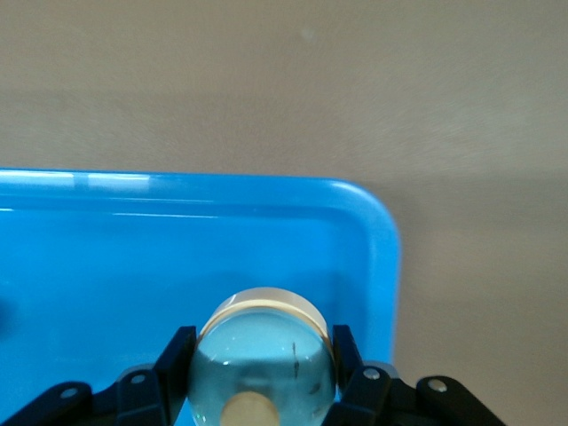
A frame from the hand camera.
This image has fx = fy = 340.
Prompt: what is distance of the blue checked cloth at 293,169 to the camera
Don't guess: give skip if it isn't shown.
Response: skip

Prompt: Can you see a blue tray? Reply YES or NO.
Response: YES.

